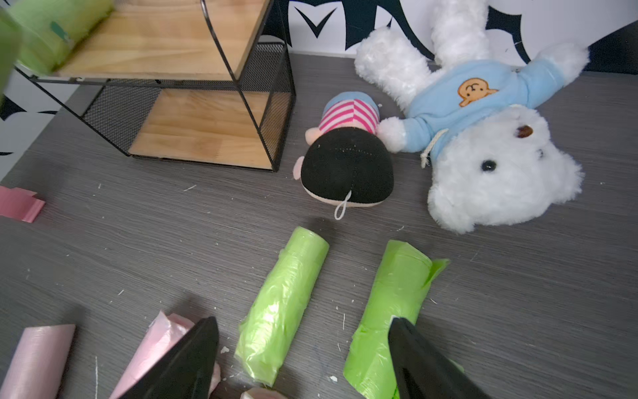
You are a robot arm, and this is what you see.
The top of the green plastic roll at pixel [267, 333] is 5 cm above the table.
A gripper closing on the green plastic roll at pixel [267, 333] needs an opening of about 5 cm.
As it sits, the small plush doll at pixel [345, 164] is 10 cm tall.
